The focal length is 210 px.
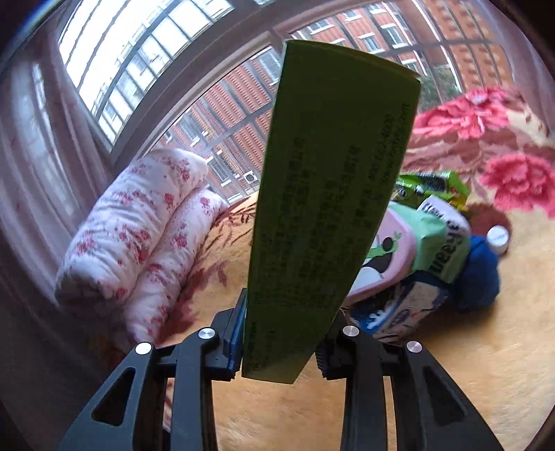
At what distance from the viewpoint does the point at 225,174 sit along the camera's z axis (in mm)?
838

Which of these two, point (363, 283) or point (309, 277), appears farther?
point (363, 283)

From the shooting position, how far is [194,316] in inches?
15.03

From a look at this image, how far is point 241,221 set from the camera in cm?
55.8

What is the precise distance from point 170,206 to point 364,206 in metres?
0.554

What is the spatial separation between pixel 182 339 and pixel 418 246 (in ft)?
1.216

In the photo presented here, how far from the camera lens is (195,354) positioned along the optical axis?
0.207 feet

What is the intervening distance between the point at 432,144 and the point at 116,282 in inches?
27.92

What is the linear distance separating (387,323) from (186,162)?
2.129ft

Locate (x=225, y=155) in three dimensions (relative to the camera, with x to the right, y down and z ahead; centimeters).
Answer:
(-21.2, -33.7, 78.0)

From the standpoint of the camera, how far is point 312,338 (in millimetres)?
79

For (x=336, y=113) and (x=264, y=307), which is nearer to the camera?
(x=336, y=113)

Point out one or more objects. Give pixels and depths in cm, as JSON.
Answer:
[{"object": "wrapper", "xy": [447, 250], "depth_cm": 11.9}, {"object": "green carton", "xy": [330, 194], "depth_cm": 5.0}]

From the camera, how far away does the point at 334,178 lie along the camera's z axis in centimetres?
4.7

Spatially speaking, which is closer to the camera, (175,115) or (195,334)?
(195,334)

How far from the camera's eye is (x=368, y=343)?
0.224ft

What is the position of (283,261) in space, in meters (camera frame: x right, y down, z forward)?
(0.001, 0.006, 0.060)

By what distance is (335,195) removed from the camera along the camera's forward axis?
50 mm
